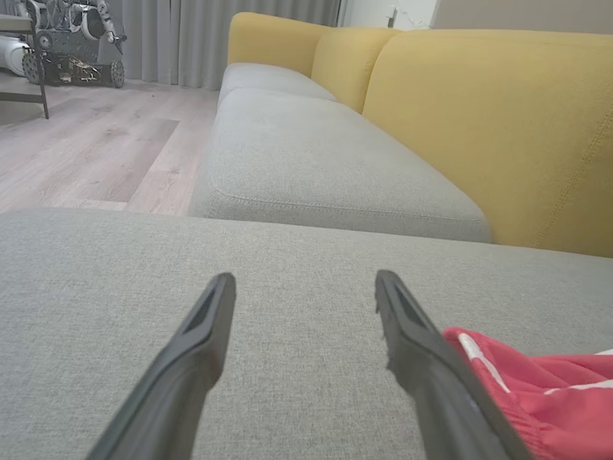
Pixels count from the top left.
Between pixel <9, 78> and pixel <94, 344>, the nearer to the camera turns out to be pixel <94, 344>.
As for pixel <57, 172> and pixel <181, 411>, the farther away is pixel <57, 172>.
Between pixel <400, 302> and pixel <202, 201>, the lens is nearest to pixel <400, 302>.
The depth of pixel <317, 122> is 100 centimeters.
